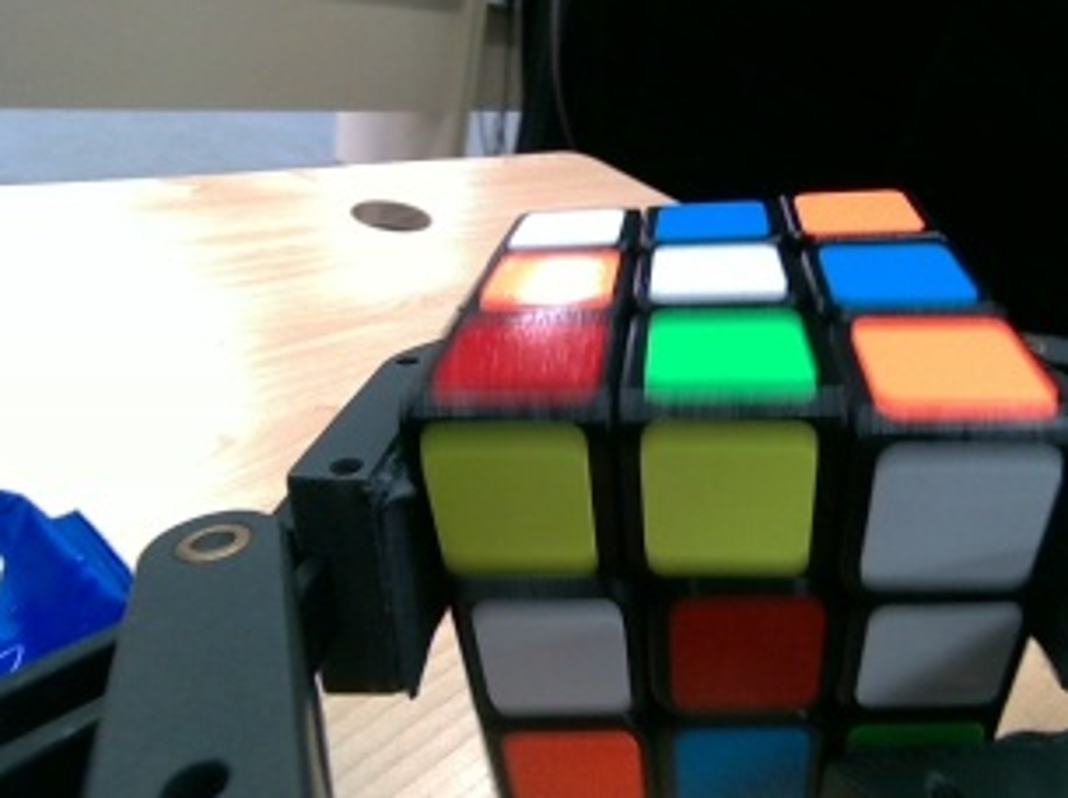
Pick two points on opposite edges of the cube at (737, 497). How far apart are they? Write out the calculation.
True size ≈ 5.7 cm
Opposite edges: (434, 521), (1066, 473)
Apparent size = √((1066 − 434)² + (521 − 473)²) = 634 px
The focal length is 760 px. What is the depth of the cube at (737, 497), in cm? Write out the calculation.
Distance from the camera = focal length × true size ÷ apparent size = 760 × 5.7 ÷ 634 = 6.8 cm
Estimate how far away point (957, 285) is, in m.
0.081
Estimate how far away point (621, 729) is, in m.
0.084
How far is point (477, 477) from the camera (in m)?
0.070
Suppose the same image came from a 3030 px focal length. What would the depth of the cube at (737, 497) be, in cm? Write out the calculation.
Distance from the camera = focal length × true size ÷ apparent size = 3030 × 5.7 ÷ 634 = 27.2 cm
